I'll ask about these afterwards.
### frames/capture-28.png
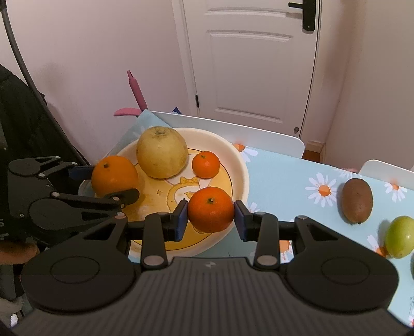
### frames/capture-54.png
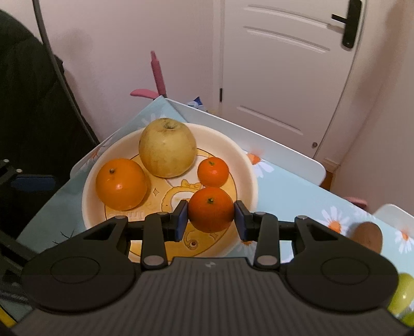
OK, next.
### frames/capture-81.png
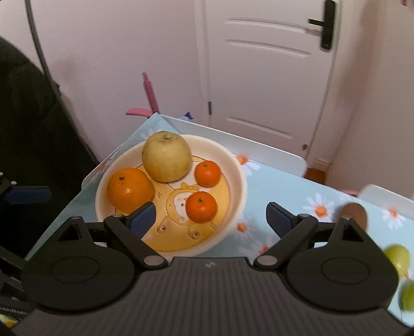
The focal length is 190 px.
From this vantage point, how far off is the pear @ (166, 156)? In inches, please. 9.6 in.
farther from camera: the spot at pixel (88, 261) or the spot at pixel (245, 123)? The spot at pixel (245, 123).
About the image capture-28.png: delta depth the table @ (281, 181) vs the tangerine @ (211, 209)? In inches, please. 5.2 in.
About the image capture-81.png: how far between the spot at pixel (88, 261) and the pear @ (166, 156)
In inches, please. 7.8 in.
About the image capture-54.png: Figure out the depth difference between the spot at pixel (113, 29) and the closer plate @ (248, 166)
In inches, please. 12.1 in.
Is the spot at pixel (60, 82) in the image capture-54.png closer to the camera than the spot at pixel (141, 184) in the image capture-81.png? No.
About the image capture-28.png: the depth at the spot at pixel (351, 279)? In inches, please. 1.5 in.
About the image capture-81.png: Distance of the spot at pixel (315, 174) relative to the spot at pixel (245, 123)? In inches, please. 24.8 in.
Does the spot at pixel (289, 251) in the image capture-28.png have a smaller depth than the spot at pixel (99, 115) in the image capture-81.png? Yes.
